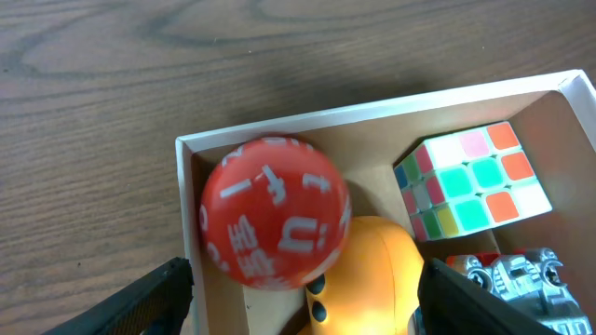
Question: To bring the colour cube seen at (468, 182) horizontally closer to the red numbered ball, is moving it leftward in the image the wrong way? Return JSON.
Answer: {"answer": "no"}

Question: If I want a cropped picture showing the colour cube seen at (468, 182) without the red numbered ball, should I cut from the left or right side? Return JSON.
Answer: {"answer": "left"}

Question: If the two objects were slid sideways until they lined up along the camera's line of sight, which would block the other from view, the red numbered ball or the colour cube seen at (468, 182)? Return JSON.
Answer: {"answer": "the red numbered ball"}

